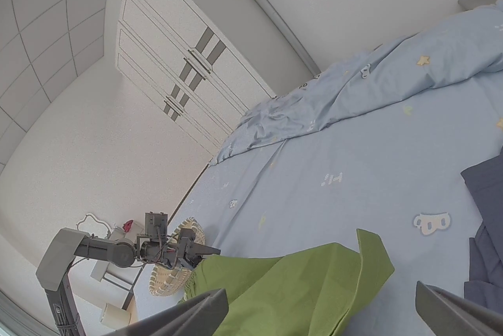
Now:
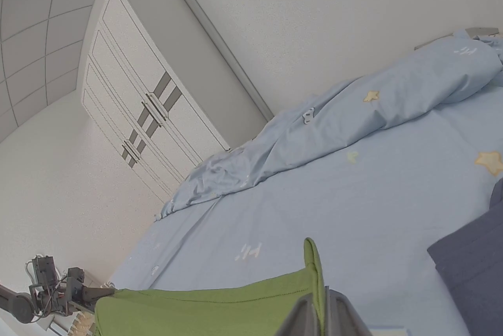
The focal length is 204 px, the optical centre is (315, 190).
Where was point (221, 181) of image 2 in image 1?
[284, 126]
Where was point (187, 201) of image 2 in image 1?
[247, 146]
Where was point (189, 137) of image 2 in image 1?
[234, 87]
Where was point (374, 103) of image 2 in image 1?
[425, 67]
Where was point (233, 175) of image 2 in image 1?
[296, 121]
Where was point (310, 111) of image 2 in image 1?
[367, 67]
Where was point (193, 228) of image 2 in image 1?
[264, 166]
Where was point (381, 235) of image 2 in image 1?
[432, 165]
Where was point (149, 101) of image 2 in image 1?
[191, 56]
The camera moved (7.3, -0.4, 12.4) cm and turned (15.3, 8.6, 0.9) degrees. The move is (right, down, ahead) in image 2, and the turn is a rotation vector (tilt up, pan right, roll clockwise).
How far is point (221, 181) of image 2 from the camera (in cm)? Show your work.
Same point in image 1: (284, 126)
Lens distortion: too large to triangulate
Estimated depth: about 62.3 cm
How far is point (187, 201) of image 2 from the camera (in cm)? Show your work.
Same point in image 1: (247, 146)
Lens distortion: too large to triangulate
Estimated depth: about 74.8 cm
